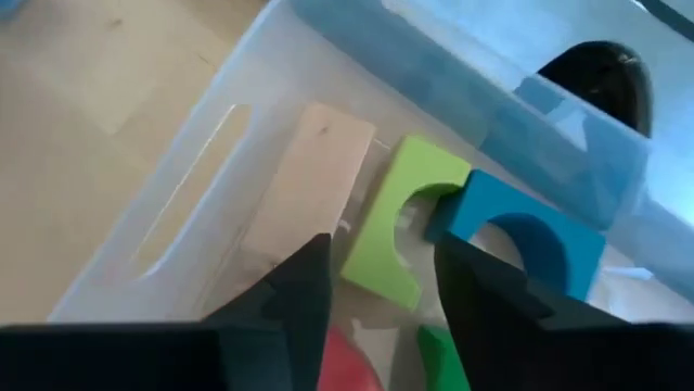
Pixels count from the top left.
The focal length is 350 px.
- How far away from the viewer does the blue block at (521, 232) sit? Measure in cm.
= 15.1
- What is the distance between the camera and the light green block at (378, 228)? Measure in cm.
= 12.7
- Determine whether the spot at pixel (673, 190) is positioned at a distance of less than 37 cm from the camera. Return a boolean.
= true
- What is the depth value of the spot at pixel (132, 101)? Measure in cm.
= 16.0
- In the actual world, the spot at pixel (311, 142) is how far from the spot at pixel (269, 293)? Measure in cm.
= 7.6
- Please tell me whether the spot at pixel (512, 362) or the spot at pixel (38, 317) is farther from the camera.
= spot at pixel (38, 317)
- Which is closer to the camera if you compare the spot at pixel (311, 142) and the spot at pixel (269, 293)?
= spot at pixel (269, 293)
